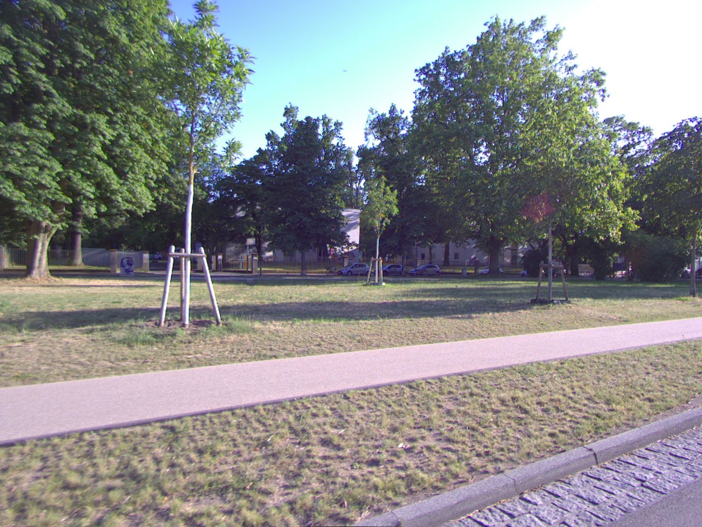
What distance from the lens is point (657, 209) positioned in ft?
58.2

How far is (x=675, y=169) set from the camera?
16884mm

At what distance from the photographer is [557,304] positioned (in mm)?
12144

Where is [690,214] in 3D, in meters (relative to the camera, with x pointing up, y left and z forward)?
(1.88, -13.74, 17.44)

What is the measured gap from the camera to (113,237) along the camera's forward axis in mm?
70336

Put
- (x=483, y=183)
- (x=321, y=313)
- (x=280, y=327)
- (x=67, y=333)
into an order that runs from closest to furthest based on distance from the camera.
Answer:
(x=67, y=333) < (x=280, y=327) < (x=321, y=313) < (x=483, y=183)

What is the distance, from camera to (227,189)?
54.2m

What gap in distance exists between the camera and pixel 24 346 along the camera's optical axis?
5604mm

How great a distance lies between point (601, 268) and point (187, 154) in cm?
4235

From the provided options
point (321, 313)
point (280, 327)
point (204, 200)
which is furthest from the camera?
point (204, 200)

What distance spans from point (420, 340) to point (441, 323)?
141 cm

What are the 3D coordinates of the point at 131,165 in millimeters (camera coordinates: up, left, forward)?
(4042, 9443, 18639)

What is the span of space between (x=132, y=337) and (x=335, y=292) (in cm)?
1037

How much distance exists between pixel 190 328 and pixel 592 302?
38.3 ft

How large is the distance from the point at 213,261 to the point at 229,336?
178ft

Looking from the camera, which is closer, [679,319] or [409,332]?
[409,332]

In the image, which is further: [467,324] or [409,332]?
[467,324]

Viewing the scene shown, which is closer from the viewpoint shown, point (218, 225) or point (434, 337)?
point (434, 337)

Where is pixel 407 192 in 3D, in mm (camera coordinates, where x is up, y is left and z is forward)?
(5464, -4577, 34783)

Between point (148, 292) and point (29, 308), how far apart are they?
477 cm

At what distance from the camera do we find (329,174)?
31.6 m

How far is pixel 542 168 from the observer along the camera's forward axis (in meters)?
12.6

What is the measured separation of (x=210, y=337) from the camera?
6.67 m
